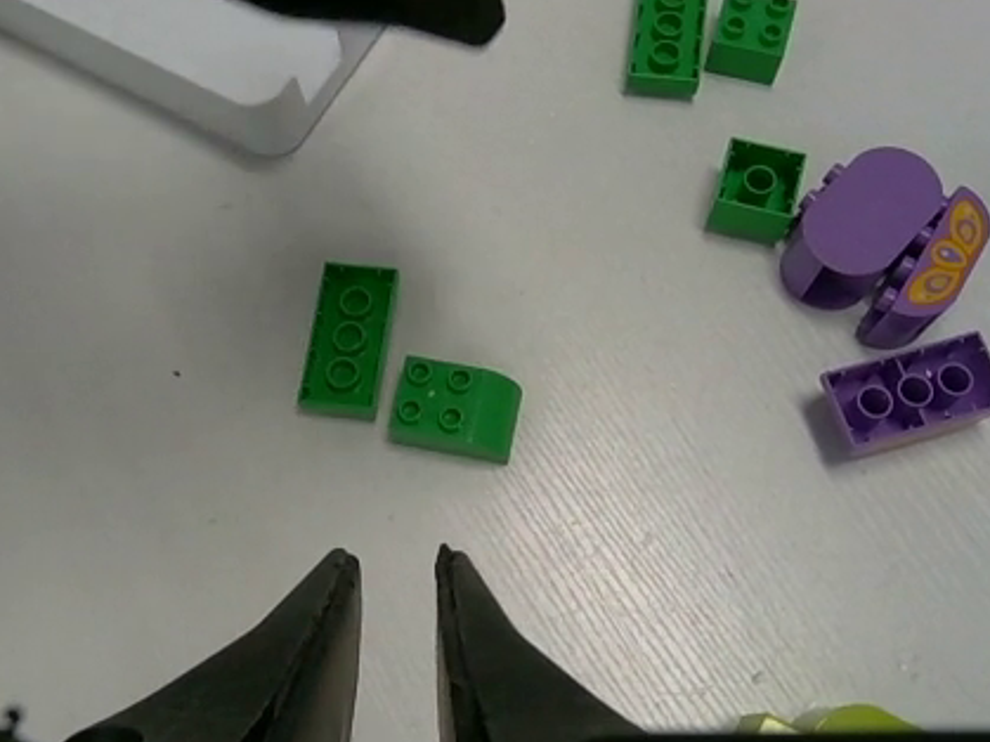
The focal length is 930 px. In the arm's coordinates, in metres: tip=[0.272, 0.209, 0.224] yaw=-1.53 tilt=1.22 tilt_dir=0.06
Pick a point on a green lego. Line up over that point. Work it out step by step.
Green lego: pixel (459, 409)
Where the gripper would land: (445, 699)
Offset right in the image: about 0.005 m
Offset up in the image: about 0.106 m
Image right, in the arm's axes = (cos(yaw), sin(yaw)) = (cos(-1.53), sin(-1.53)) = (0.041, -0.999)
Image up, in the arm's axes = (-sin(yaw), cos(yaw)) = (0.999, 0.041)
Move = offset right * image right + offset up * image up = 0.005 * (0.041, -0.999) + 0.106 * (0.999, 0.041) = (0.106, -0.001) m
New position = tip + move = (0.272, 0.209) + (0.106, -0.001) = (0.378, 0.208) m
Length of the move = sqrt(0.106^2 + (-0.001)^2) = 0.106 m
Already lined up (within 0.02 m)? 0.106 >= 0.02, so no
